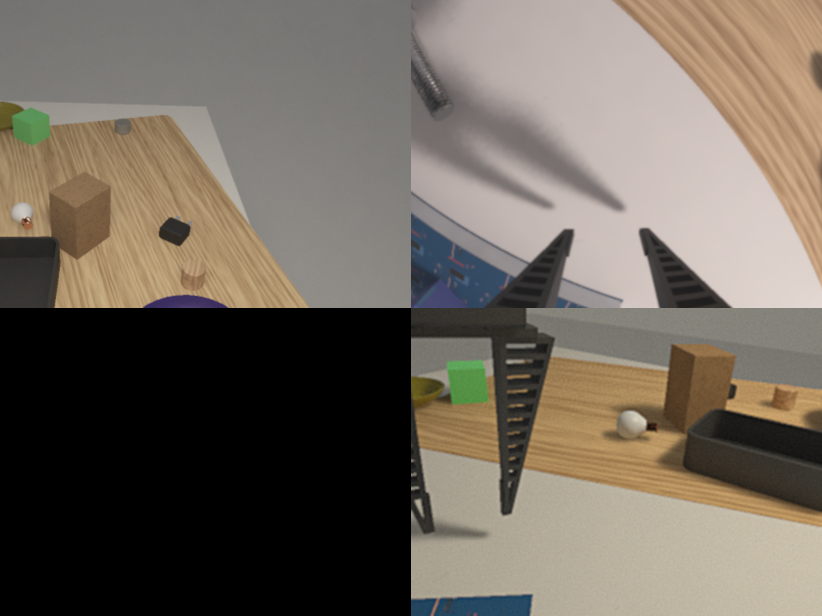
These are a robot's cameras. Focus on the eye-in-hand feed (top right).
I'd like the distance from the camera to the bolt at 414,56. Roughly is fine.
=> 0.13 m
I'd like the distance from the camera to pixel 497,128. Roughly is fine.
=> 0.17 m
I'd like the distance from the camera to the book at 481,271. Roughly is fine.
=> 0.16 m
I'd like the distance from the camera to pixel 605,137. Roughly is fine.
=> 0.17 m
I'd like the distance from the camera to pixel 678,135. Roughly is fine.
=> 0.17 m
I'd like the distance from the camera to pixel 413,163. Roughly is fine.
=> 0.17 m
